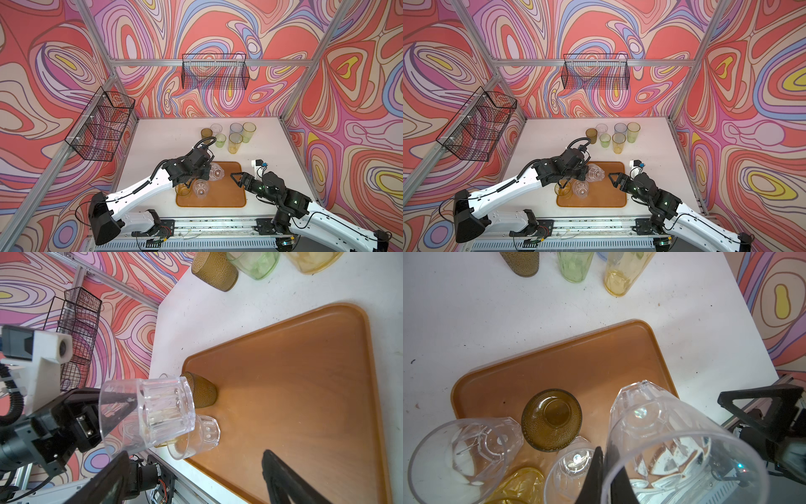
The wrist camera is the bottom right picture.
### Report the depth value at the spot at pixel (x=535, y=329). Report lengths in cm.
26.9 cm from the camera.

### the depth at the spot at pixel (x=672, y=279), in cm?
37.5 cm or so.

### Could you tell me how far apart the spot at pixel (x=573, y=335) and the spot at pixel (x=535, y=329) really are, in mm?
That's roughly 70 mm.

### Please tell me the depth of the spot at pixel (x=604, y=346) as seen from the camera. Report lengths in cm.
About 29.7 cm.

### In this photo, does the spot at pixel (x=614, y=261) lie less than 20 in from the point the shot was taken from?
Yes

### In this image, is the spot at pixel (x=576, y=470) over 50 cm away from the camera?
No

